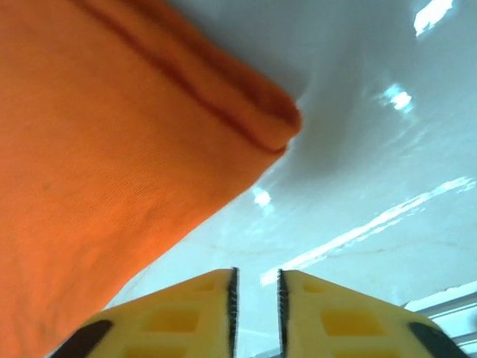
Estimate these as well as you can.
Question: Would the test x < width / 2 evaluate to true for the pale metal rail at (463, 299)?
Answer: no

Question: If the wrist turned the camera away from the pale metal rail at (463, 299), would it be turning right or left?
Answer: left

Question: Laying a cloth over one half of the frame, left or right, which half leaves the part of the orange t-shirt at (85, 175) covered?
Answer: left

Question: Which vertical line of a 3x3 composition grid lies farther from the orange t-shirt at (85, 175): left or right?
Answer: right

